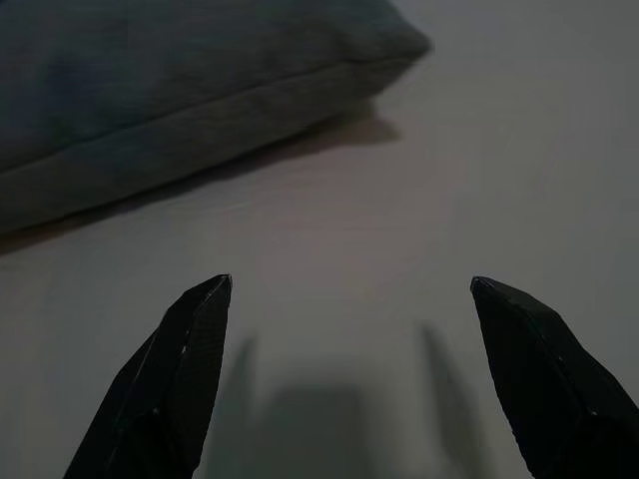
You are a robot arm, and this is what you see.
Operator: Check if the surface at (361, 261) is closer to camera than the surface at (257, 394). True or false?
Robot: False.
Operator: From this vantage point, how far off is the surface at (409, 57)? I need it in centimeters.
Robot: About 20.8 centimetres.
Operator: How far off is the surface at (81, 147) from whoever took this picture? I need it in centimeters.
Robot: About 19.3 centimetres.
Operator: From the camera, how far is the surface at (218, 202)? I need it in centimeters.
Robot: About 23.3 centimetres.
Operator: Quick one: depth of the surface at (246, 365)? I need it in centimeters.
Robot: About 16.9 centimetres.
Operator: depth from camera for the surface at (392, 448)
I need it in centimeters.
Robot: About 14.5 centimetres.
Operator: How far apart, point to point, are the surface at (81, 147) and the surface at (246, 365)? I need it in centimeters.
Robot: About 12.9 centimetres.
